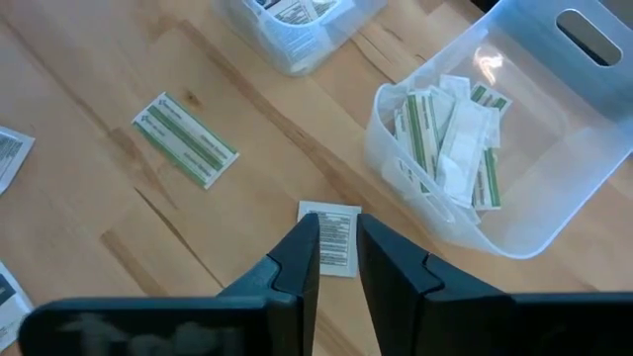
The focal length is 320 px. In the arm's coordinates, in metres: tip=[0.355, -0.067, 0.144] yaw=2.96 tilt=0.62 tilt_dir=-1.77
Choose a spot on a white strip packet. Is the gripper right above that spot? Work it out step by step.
White strip packet: at (337, 216)
Spot straight below the gripper: (324, 247)
Offset right in the image ≈ 0.011 m
Offset up in the image ≈ 0.025 m
Image right, in the arm's axes = (cos(yaw), sin(yaw)) = (cos(2.96), sin(2.96)) = (-0.984, 0.181)
Image up, in the arm's axes = (-sin(yaw), cos(yaw)) = (-0.181, -0.984)
Move = offset right × image right + offset up × image up = 0.011 × (-0.984, 0.181) + 0.025 × (-0.181, -0.984) = (-0.015, -0.023) m
Goal = tip + move = (0.355, -0.067) + (-0.015, -0.023) = (0.340, -0.090) m
Distance to move = √((-0.015)² + (-0.023)²) = 0.027 m
Lined up (within 0.02 m)? 0.027 ≥ 0.02, so no
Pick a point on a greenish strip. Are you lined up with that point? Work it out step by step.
Greenish strip: at (214, 162)
Spot straight below the gripper: (324, 247)
Offset right in the image ≈ -0.092 m
Offset up in the image ≈ 0.069 m
Image right, in the arm's axes = (cos(yaw), sin(yaw)) = (cos(2.96), sin(2.96)) = (-0.984, 0.181)
Image up, in the arm's axes = (-sin(yaw), cos(yaw)) = (-0.181, -0.984)
Move = offset right × image right + offset up × image up = -0.092 × (-0.984, 0.181) + 0.069 × (-0.181, -0.984) = (0.078, -0.085) m
Goal = tip + move = (0.355, -0.067) + (0.078, -0.085) = (0.433, -0.152) m
Distance to move = √(0.078² + (-0.085)²) = 0.115 m
Lined up (within 0.02 m)? 0.115 ≥ 0.02, so no
